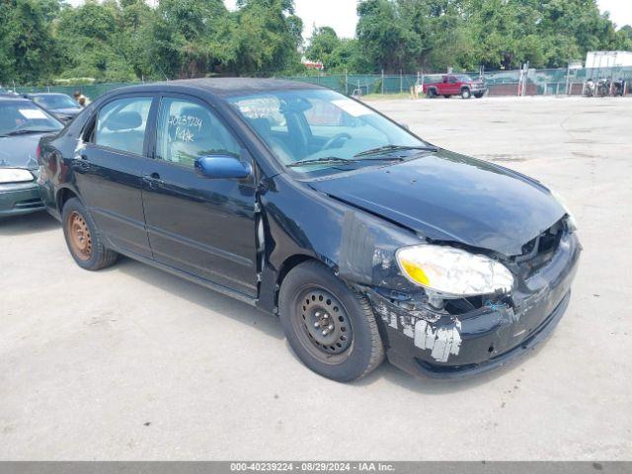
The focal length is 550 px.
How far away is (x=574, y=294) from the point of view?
165 inches

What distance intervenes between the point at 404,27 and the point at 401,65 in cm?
372

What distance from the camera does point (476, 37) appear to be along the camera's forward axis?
5859cm

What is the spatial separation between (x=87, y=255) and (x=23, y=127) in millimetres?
3413

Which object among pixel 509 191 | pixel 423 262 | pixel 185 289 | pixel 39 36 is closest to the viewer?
pixel 423 262

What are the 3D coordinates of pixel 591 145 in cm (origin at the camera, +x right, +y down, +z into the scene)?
(601, -200, 1193)

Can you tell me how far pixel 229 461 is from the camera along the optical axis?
102 inches

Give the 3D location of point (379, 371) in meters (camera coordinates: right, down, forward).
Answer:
(0.38, 0.80, 3.26)

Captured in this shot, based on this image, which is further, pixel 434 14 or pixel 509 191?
pixel 434 14

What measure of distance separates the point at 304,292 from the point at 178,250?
126 centimetres

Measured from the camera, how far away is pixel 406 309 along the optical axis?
2.71 m

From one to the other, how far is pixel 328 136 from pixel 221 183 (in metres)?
0.87

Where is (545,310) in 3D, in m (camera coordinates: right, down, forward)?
(1.27, 0.41, 3.01)

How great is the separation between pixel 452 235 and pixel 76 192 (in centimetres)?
358

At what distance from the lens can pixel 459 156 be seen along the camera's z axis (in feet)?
13.8

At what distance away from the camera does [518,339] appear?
288 centimetres

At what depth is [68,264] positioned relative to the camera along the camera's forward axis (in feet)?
17.7

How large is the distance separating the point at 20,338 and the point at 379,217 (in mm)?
2772

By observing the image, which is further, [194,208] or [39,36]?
[39,36]

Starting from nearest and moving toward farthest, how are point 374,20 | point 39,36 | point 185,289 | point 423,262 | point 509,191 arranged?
point 423,262 < point 509,191 < point 185,289 < point 39,36 < point 374,20

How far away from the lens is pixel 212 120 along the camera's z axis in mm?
3682

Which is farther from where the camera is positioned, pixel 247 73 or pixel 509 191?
pixel 247 73

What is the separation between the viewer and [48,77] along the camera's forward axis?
42344 millimetres
